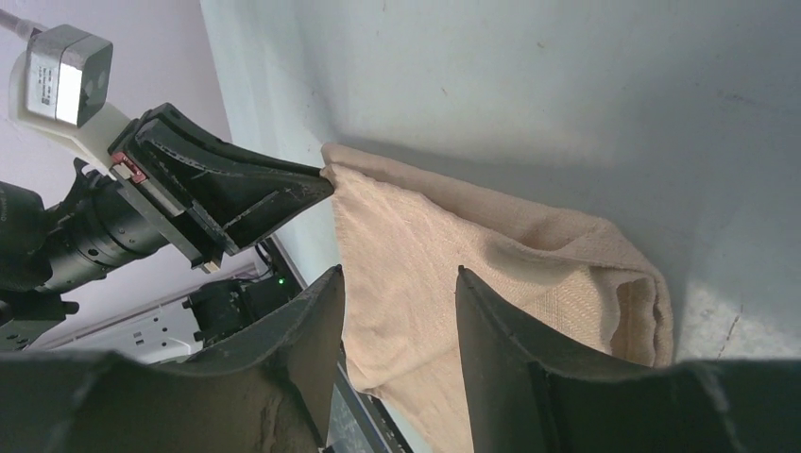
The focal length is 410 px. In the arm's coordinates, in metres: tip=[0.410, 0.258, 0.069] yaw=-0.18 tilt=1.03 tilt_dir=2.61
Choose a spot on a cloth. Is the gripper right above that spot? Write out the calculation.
Cloth: at (424, 224)
Going straight down, the gripper lands at: (487, 236)
Offset right in the picture ~ -0.043 m
Offset up in the picture ~ -0.017 m, ignoring height (the point only appears above the landing spot because of the viewpoint)
Picture right, in the arm's axes = (cos(yaw), sin(yaw)) = (cos(-0.18), sin(-0.18)) = (0.984, -0.179)
Picture up, in the arm's axes = (-sin(yaw), cos(yaw)) = (0.179, 0.984)
Move = offset right * picture right + offset up * picture up = -0.043 * (0.984, -0.179) + (-0.017) * (0.179, 0.984) = (-0.045, -0.009) m
Target = tip + move = (0.410, 0.258) + (-0.045, -0.009) = (0.365, 0.249) m
Distance to move = sqrt((-0.045)**2 + (-0.009)**2) = 0.046 m
Lined up (within 0.02 m)? 0.046 >= 0.02, so no
